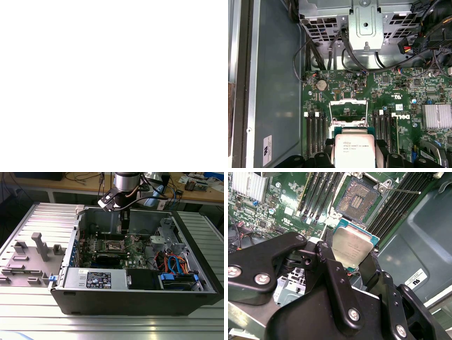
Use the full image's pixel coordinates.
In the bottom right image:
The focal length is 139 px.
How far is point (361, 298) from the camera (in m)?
0.085
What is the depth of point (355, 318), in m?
0.060
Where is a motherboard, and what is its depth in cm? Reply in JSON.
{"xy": [280, 203], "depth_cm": 23.0}
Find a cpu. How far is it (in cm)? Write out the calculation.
Location: (352, 247)
Opposite edges: (333, 236), (367, 255)
Size in pixels = √((367 - 333)² + (255 - 236)²) = 39 px
Actual size ≈ 4.2 cm
Distance from the camera = focal length × actual size / size in pixels = 139 × 4.2 / 39 = 15.0 cm
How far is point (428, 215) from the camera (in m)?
0.205
